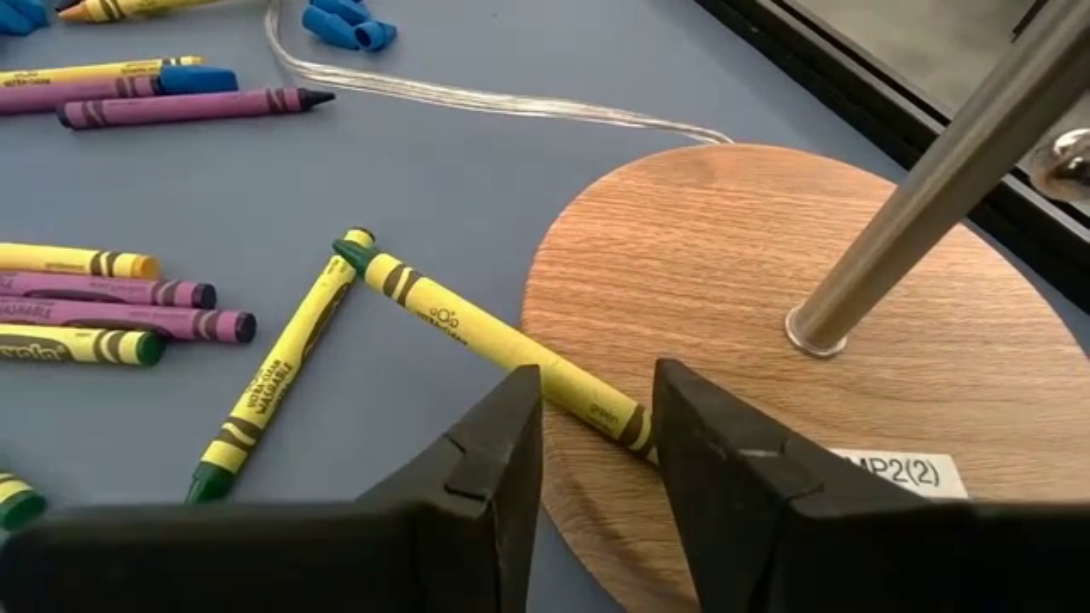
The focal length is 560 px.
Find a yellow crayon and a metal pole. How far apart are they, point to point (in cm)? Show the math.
Yellow crayon: at (138, 67), depth ≈ 20.8 cm
Metal pole: at (1039, 79), depth ≈ 7.3 cm
Offset across the image ≈ 22.6 cm
Depth offset = 20.8 − 7.3 = 13.5 cm
Total distance = √(offset across the image² + depth offset²) = √(22.6² + 13.5²) = 26.3 cm
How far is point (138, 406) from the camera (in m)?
0.140
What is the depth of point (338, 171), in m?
0.194
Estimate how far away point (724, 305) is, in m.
0.132
